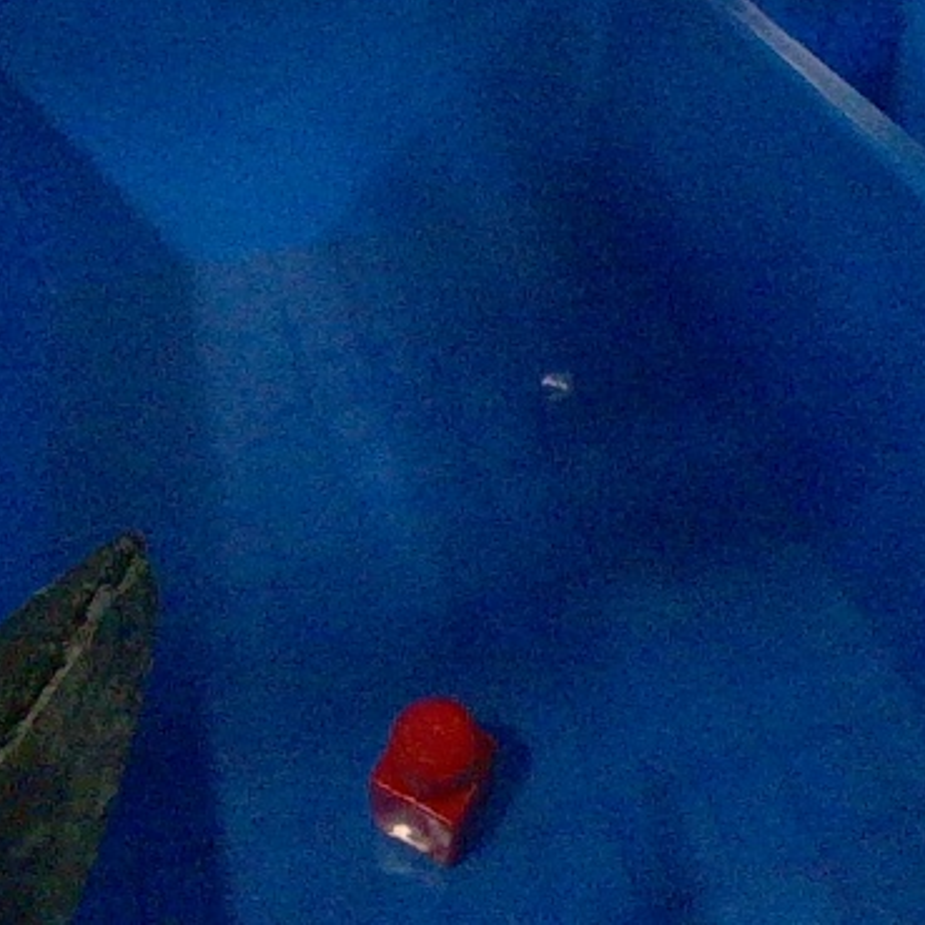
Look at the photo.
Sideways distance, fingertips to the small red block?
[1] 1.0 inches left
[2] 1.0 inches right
1

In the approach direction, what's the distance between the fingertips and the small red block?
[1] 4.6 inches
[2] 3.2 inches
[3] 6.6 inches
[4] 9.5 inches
1

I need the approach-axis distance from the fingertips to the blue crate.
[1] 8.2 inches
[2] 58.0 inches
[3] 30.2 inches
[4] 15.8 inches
4

